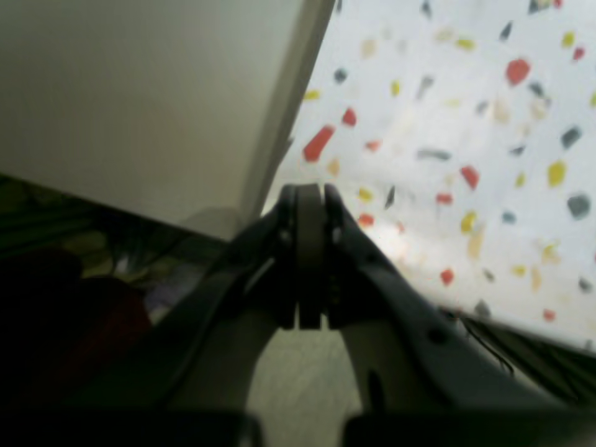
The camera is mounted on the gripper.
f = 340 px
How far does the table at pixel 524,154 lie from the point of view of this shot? around 18.0 cm
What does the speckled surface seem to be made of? It looks like terrazzo, or a material printed to look like it.
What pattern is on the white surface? It has scattered red, yellow, grey and tan chips on a white background.
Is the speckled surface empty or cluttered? Empty.
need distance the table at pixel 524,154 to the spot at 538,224 around 4.0 cm
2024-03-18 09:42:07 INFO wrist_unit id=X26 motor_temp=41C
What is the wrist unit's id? The wrist unit's id is X26.
